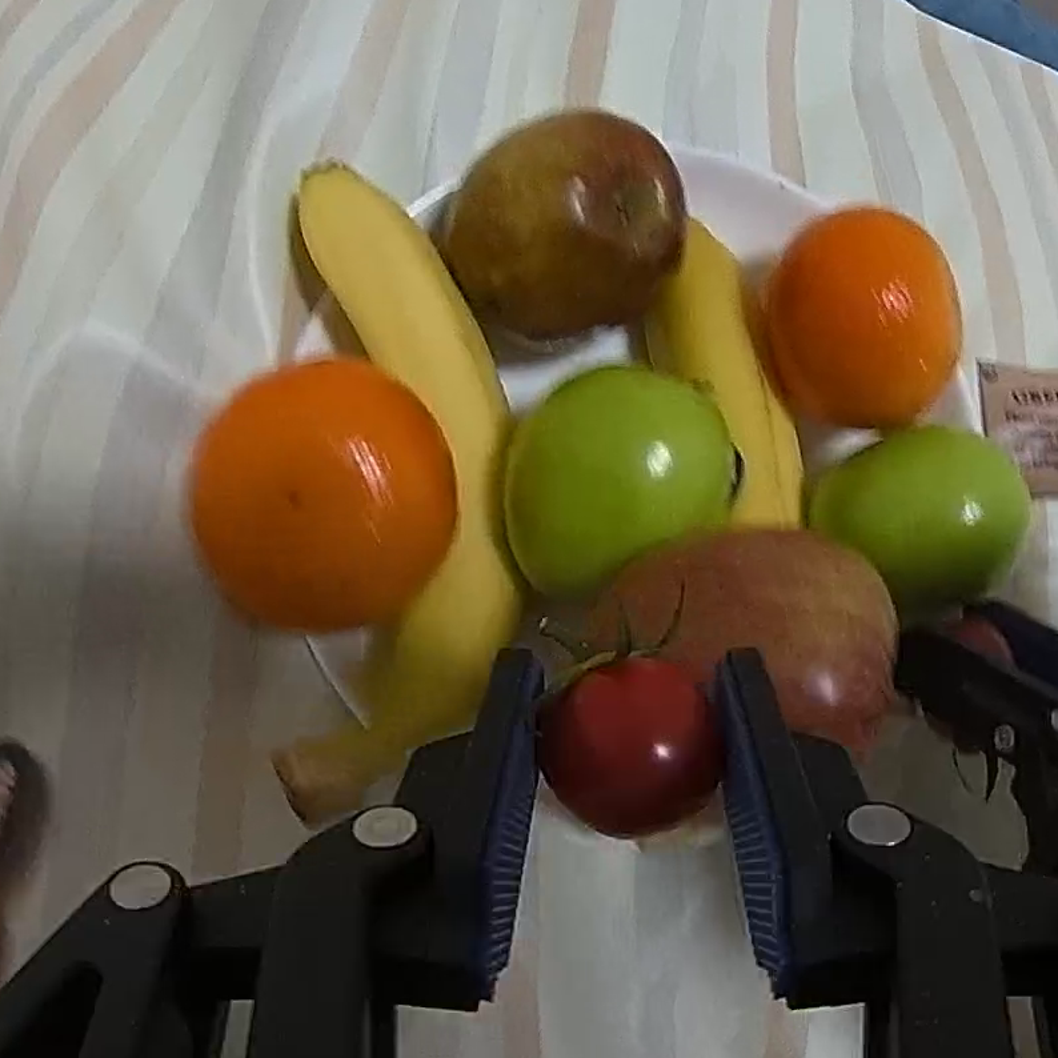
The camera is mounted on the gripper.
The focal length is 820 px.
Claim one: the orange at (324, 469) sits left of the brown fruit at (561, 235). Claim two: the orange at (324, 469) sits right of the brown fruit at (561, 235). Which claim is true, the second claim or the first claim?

The first claim

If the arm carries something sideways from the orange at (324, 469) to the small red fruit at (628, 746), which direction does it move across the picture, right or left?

Right

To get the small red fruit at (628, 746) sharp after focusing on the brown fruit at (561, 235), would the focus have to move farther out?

No

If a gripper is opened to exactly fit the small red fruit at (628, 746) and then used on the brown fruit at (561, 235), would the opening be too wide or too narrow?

Too narrow

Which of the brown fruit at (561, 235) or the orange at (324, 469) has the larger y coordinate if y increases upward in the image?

The brown fruit

